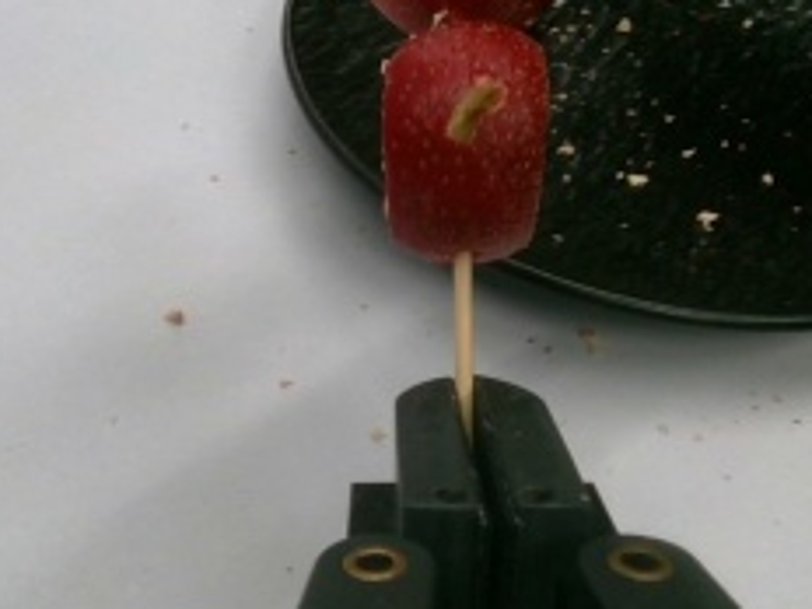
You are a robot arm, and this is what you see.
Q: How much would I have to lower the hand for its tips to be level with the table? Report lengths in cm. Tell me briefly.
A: I'd estimate 4.3 cm.
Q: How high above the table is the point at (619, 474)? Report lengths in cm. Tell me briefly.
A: Its height is 0.0 cm.
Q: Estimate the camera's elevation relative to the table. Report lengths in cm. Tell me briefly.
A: The camera is at 14.2 cm.
